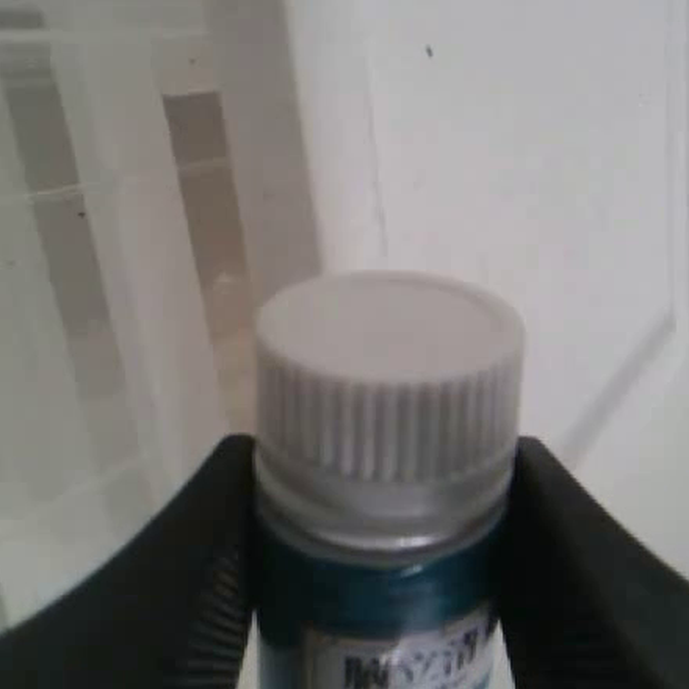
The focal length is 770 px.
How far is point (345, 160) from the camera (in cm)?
13.5
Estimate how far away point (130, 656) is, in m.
0.064
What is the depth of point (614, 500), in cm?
37.0
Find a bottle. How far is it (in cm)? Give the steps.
Position in the image: (334, 503)
Edge pixels: (257, 482), (507, 485)
Apparent size = sqrt((507 - 257)**2 + (485 - 482)**2) = 250 px
Real size ~ 3.2 cm
Distance = focal length * real size / apparent size = 770 * 3.2 / 250 = 9.9 cm
